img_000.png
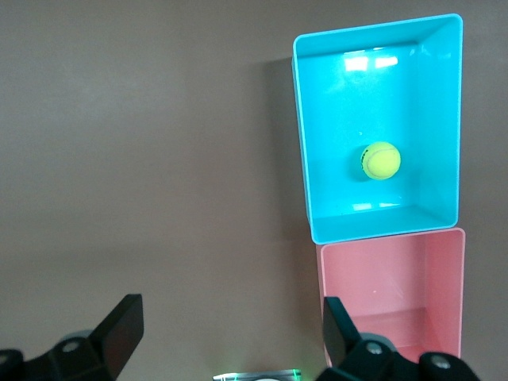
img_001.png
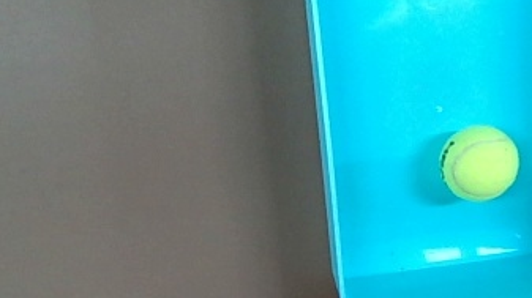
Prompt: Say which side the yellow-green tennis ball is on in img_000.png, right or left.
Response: Right

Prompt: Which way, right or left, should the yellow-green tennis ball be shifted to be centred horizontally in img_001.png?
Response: Left

